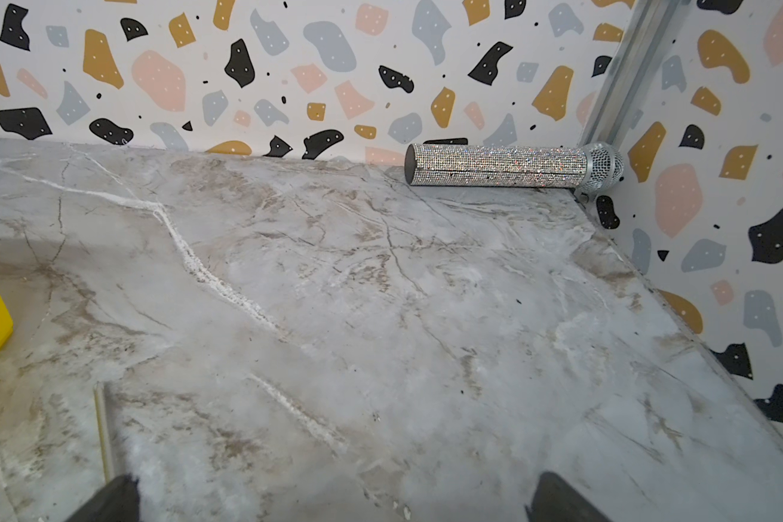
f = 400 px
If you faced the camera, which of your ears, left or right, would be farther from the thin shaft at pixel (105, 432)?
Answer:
Left.
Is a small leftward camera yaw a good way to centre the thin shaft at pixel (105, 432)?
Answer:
Yes.
